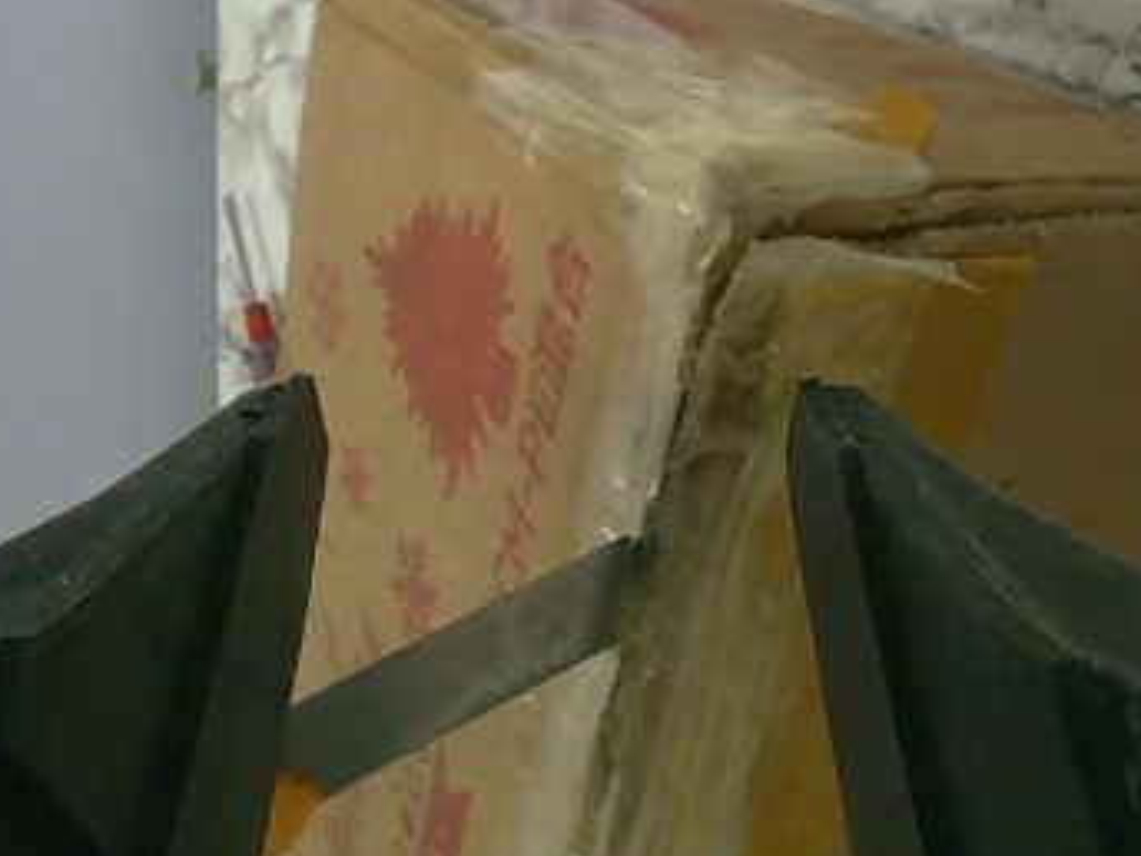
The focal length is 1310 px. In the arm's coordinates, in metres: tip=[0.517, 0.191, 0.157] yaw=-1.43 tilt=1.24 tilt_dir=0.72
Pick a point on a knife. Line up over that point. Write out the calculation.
Knife: pixel (363, 724)
Spot straight below the gripper: (713, 405)
Gap right in the image ~ -0.011 m
Gap up in the image ~ -0.035 m
Image right, in the arm's axes = (cos(yaw), sin(yaw)) = (cos(-1.43), sin(-1.43)) = (0.140, -0.990)
Image up, in the arm's axes = (-sin(yaw), cos(yaw)) = (0.990, 0.140)
Move = gap right * image right + gap up * image up = -0.011 * (0.140, -0.990) + (-0.035) * (0.990, 0.140) = (-0.036, 0.006) m
Goal = tip + move = (0.517, 0.191) + (-0.036, 0.006) = (0.481, 0.197) m
Distance to move = sqrt((-0.036)**2 + 0.006**2) = 0.036 m
Lined up before moving (within 0.02 m)? 0.036 >= 0.02, so no
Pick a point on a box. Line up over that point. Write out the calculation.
Box: pixel (611, 200)
Spot straight below the gripper: (713, 405)
Gap right in the image ~ -0.008 m
Gap up in the image ~ 0.025 m
Image right, in the arm's axes = (cos(yaw), sin(yaw)) = (cos(-1.43), sin(-1.43)) = (0.140, -0.990)
Image up, in the arm's axes = (-sin(yaw), cos(yaw)) = (0.990, 0.140)
Move = gap right * image right + gap up * image up = -0.008 * (0.140, -0.990) + 0.025 * (0.990, 0.140) = (0.024, 0.011) m
Goal = tip + move = (0.517, 0.191) + (0.024, 0.011) = (0.541, 0.202) m
Distance to move = sqrt(0.024**2 + 0.011**2) = 0.026 m
Lined up before moving (within 0.02 m)? 0.026 >= 0.02, so no
